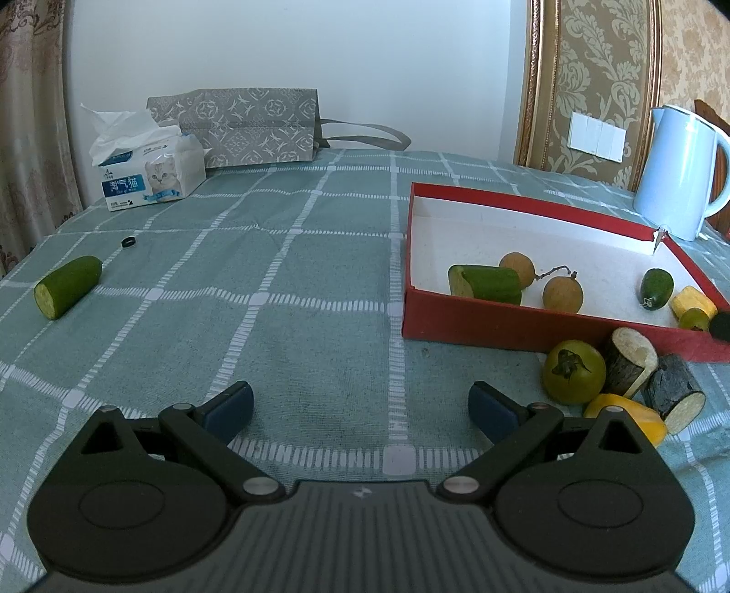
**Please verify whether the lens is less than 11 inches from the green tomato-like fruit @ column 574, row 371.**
yes

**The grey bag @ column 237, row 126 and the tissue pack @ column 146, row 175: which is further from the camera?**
grey bag

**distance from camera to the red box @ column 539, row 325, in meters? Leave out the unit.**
0.169

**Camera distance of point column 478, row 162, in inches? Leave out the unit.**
22.1

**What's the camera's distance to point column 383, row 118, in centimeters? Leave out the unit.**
70.9

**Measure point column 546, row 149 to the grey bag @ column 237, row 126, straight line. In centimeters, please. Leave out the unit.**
63.7

